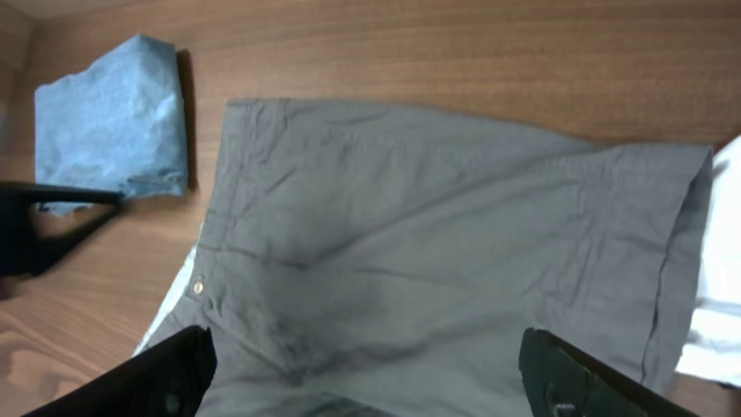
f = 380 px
How far ahead, along the approach direction, is the grey shorts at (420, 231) from the gripper fingers? Answer in a sentence.
Only counting the approach direction, the grey shorts are forward of the fingertip plane by 10.7 inches.

Sideways move to line up with the grey shorts, please. Answer in a sentence.
The lateral offset of the grey shorts from the gripper fingertips is 2.1 inches to the right.

